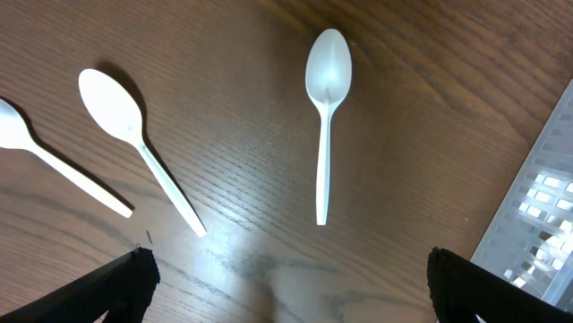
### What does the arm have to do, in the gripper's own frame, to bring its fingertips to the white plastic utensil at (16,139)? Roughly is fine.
left: 24 centimetres, down: 2 centimetres, forward: 16 centimetres

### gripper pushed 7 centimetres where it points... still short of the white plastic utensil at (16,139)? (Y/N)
Y

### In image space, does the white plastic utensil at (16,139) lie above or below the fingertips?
above

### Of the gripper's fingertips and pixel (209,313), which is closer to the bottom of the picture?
pixel (209,313)

